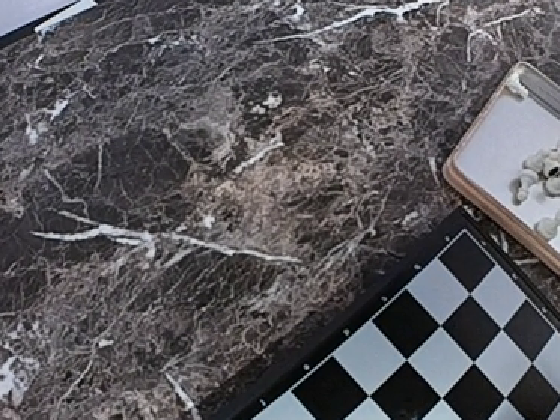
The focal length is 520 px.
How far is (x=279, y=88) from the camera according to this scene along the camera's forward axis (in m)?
0.384

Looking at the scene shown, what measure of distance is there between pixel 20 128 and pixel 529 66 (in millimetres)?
432

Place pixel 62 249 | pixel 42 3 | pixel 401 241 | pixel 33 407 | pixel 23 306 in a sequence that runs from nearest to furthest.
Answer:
1. pixel 33 407
2. pixel 23 306
3. pixel 62 249
4. pixel 401 241
5. pixel 42 3

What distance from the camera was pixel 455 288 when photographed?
12.25 inches

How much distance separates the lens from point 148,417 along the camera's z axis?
26.6 centimetres

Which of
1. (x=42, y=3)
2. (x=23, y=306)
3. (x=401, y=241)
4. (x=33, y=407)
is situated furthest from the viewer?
(x=42, y=3)

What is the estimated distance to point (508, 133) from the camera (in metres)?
0.400

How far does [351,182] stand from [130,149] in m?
0.154

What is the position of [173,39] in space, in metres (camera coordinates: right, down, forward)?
(-0.085, -0.135, 0.392)

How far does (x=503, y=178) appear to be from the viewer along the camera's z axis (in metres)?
0.377

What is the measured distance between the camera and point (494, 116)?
0.405m

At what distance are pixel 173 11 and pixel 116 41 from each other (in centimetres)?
5.8

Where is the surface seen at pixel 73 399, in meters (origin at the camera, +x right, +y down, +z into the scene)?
(-0.116, 0.108, 0.263)

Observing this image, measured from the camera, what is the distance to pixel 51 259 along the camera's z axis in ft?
0.978

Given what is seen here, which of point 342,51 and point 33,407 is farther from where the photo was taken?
point 342,51

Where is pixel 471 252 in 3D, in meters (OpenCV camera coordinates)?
(0.127, 0.029, 0.326)

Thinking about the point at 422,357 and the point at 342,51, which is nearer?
the point at 422,357

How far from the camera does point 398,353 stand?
28.7 centimetres

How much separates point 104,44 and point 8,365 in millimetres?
252

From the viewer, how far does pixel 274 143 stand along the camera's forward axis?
1.184 feet

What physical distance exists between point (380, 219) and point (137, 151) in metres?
0.171

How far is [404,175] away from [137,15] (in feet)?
0.824
